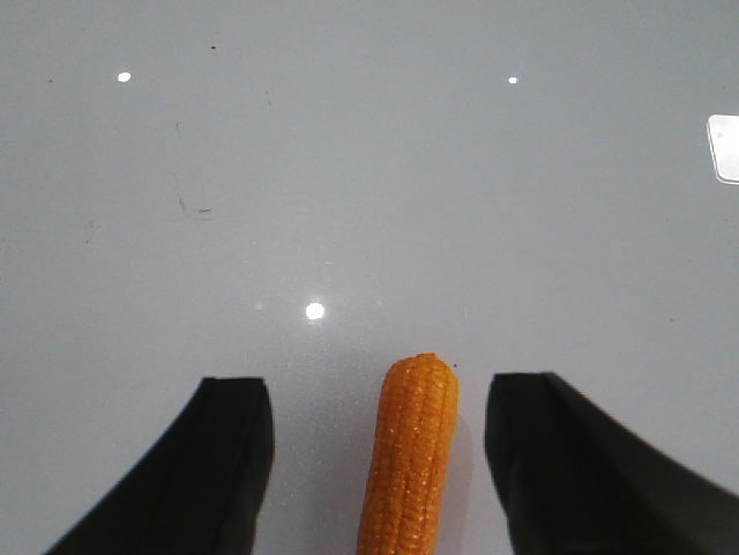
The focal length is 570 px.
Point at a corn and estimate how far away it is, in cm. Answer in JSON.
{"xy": [419, 398], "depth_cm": 30.9}
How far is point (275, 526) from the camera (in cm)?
32.2
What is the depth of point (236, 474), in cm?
9.0
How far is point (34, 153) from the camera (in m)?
0.52
